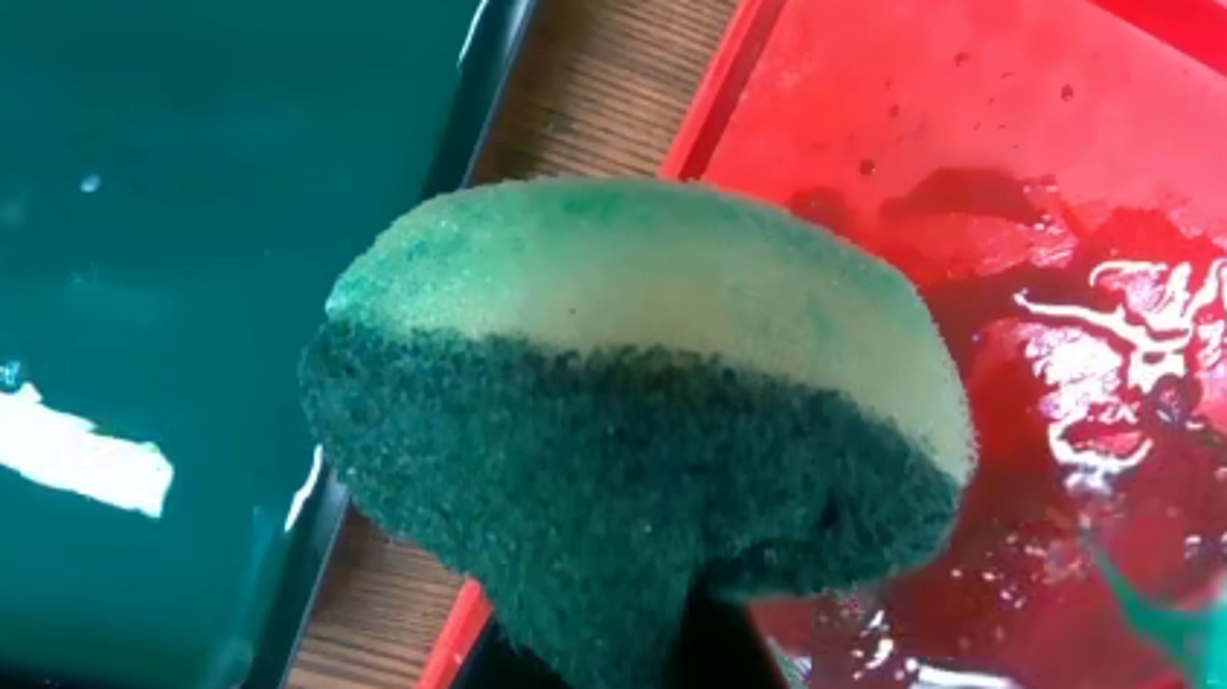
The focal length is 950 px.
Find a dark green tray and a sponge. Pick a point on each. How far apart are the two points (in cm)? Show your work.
Dark green tray: pixel (85, 103), depth ~ 20.6 cm
Sponge: pixel (635, 405), depth ~ 7.6 cm
Gap across the image ~ 12.8 cm
Depth gap = 20.6 - 7.6 = 13.0 cm
Total distance = sqrt(gap across the image**2 + depth gap**2) = sqrt(12.8**2 + 13.0**2) = 18.2 cm
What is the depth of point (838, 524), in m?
0.08
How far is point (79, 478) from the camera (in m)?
0.23
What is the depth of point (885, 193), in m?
0.24
